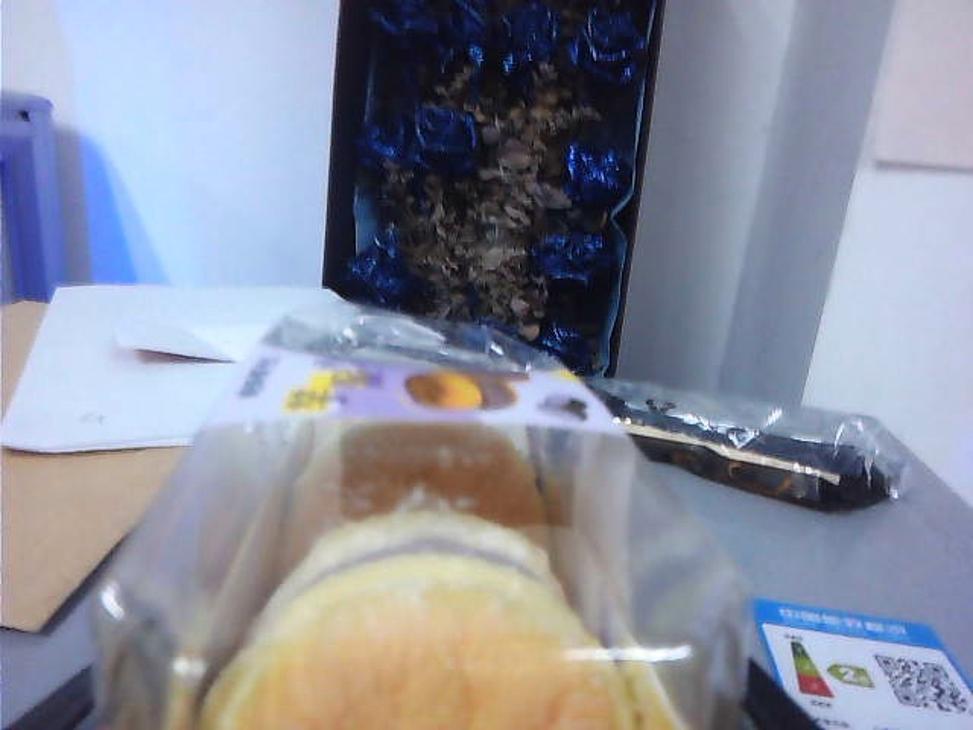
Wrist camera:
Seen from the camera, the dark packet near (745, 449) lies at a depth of 23.7 centimeters.
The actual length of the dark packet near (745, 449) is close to 9.3 centimeters.
